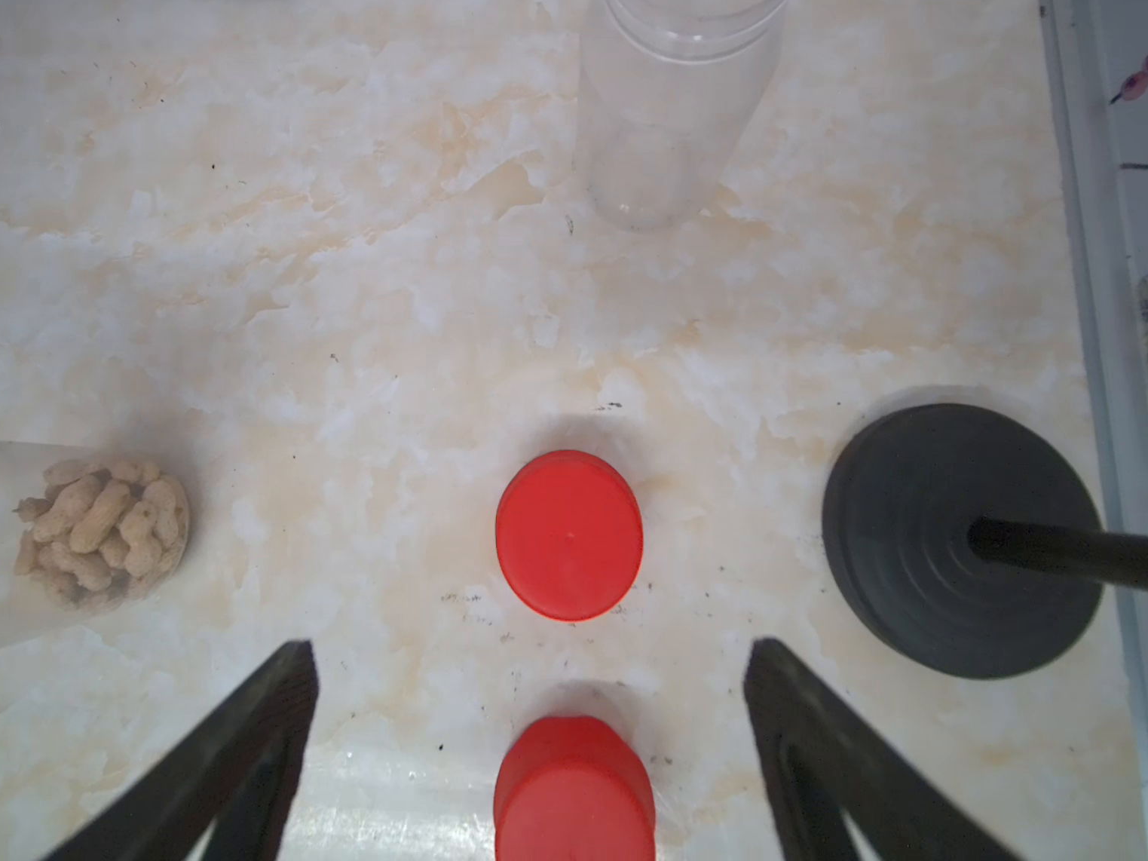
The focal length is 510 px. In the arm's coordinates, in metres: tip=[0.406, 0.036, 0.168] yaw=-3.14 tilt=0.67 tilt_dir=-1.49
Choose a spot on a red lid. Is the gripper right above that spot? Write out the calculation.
Red lid: at (569, 519)
Going straight down, the gripper lands at: (550, 580)
Error right in the image ≈ 0.008 m
Error up in the image ≈ 0.024 m
Image right, in the arm's axes = (cos(yaw), sin(yaw)) = (cos(-3.14), sin(-3.14)) = (-1.000, -0.002)
Image up, in the arm's axes = (-sin(yaw), cos(yaw)) = (0.002, -1.000)
Move = error right × image right + error up × image up = 0.008 × (-1.000, -0.002) + 0.024 × (0.002, -1.000) = (-0.008, -0.024) m
Target = tip + move = (0.406, 0.036) + (-0.008, -0.024) = (0.398, 0.012) m
Length of the move = √((-0.008)² + (-0.024)²) = 0.025 m
Lined up (within 0.02 m)? 0.025 ≥ 0.02, so no
